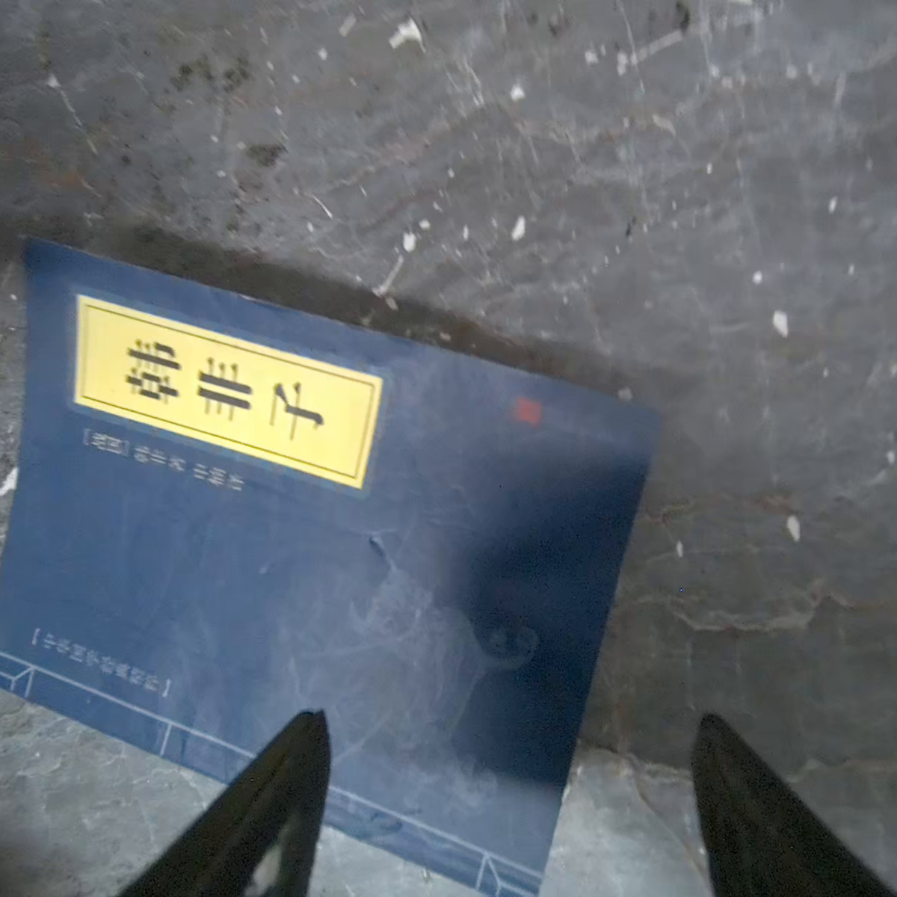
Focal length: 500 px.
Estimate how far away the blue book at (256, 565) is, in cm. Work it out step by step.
True size ~ 18.4 cm
Opposite edges: (15, 500), (596, 657)
Size in the image = sqrt((596 - 15)**2 + (657 - 500)**2) = 602 px
Depth = focal length * true size / size in the image = 500 * 18.4 / 602 = 15.3 cm
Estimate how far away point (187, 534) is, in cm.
15.1
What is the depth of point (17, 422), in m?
0.179
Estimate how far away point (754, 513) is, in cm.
14.6
